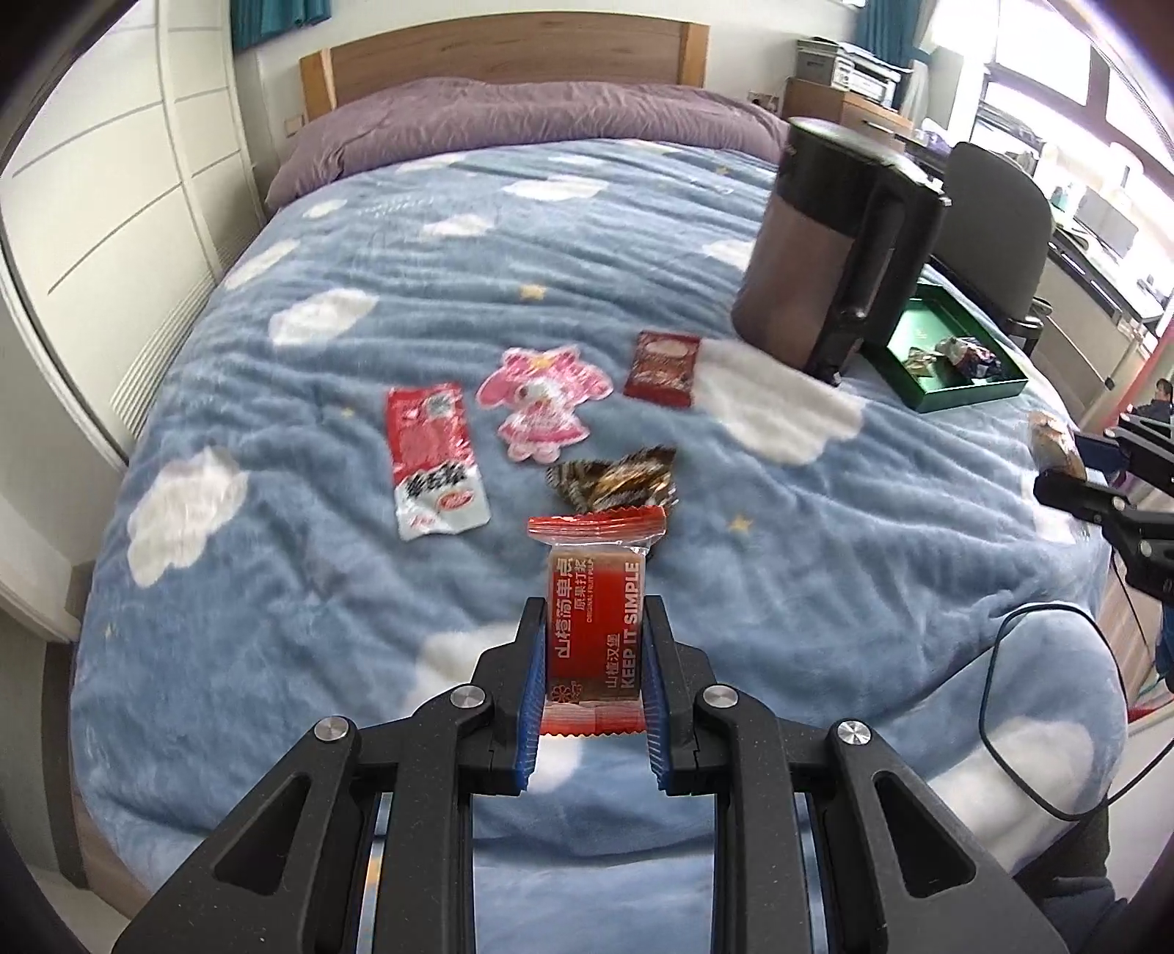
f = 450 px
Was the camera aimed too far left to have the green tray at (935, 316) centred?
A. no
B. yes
B
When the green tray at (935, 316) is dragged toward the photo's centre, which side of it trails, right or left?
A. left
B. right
B
